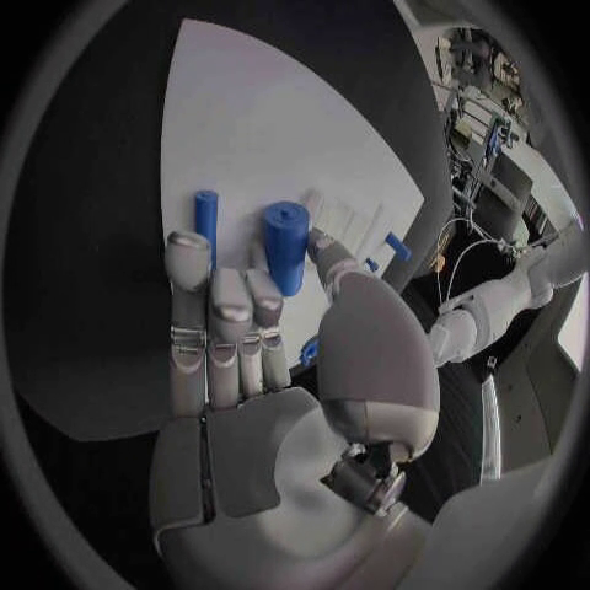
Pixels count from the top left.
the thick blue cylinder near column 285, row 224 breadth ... 1.1 inches
